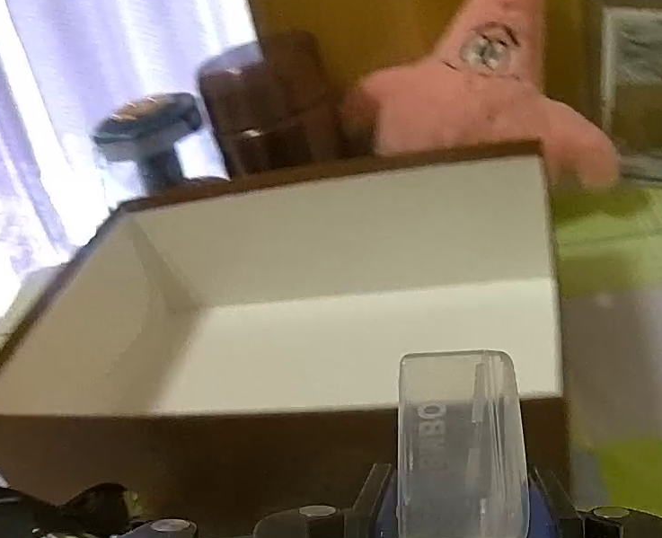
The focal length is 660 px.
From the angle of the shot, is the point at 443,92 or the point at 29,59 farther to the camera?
the point at 29,59

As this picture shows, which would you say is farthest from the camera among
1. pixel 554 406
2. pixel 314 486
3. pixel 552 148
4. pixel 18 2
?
pixel 18 2

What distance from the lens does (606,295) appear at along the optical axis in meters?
0.464

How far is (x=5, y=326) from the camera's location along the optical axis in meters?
0.675

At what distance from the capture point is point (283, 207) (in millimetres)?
513

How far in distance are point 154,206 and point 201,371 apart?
0.140 meters

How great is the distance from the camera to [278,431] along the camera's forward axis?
286mm

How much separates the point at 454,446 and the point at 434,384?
0.047ft

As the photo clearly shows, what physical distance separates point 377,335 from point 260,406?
0.102 meters

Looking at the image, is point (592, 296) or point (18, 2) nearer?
point (592, 296)

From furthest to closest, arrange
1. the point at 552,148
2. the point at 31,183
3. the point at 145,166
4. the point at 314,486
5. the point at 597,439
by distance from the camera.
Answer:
1. the point at 31,183
2. the point at 145,166
3. the point at 552,148
4. the point at 597,439
5. the point at 314,486

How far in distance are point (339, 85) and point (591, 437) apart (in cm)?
40.7

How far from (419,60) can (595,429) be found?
386 millimetres

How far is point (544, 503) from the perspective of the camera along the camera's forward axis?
105mm

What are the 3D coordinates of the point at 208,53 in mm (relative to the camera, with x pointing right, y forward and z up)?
(-299, 1508, 501)

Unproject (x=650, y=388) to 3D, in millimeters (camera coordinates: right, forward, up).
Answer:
(197, 379, -73)

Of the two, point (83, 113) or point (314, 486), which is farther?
point (83, 113)

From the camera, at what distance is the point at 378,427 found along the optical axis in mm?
271

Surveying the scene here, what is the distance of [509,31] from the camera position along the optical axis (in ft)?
1.737

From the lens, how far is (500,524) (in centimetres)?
11.3

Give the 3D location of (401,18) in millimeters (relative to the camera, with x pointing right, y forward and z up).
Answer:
(57, 591, 232)

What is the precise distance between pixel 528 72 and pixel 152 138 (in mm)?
326

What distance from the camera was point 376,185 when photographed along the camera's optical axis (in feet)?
1.586
